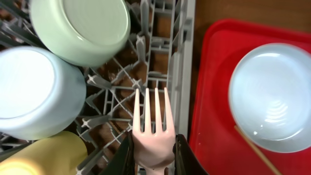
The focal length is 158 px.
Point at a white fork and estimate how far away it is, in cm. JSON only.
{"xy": [153, 146], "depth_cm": 8.8}
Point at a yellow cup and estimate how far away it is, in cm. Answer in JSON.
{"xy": [49, 155], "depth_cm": 16.4}
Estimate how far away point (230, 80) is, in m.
0.285
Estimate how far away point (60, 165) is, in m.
0.168
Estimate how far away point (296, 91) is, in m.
0.285
